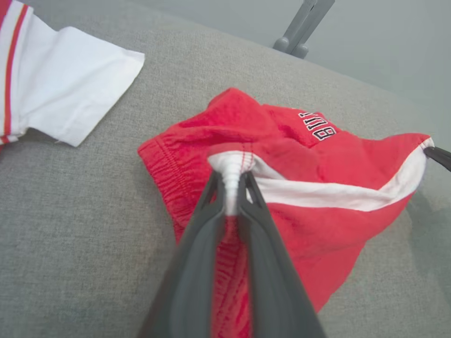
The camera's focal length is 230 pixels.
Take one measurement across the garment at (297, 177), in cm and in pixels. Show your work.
True size ≈ 16.5 cm
Opposite edges: (268, 105), (341, 284)
Apparent size = √((341 − 268)² + (284 − 105)²) = 193 px
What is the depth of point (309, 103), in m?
0.306
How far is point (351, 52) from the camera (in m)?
0.693
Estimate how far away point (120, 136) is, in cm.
19.0
